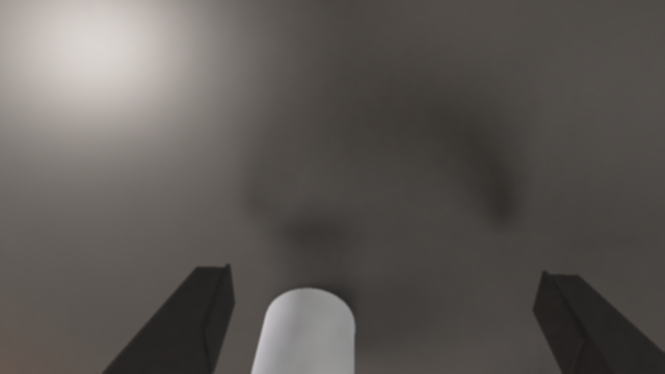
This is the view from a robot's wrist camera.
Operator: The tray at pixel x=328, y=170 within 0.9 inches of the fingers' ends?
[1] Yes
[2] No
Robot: [2] No
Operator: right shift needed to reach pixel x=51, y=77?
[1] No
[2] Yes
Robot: [1] No
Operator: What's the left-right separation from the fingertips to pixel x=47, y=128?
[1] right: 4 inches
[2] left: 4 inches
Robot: [2] left: 4 inches
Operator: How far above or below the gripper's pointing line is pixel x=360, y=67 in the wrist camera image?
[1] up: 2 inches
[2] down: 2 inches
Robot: [1] up: 2 inches
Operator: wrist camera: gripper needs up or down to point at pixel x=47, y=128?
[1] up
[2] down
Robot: [1] up
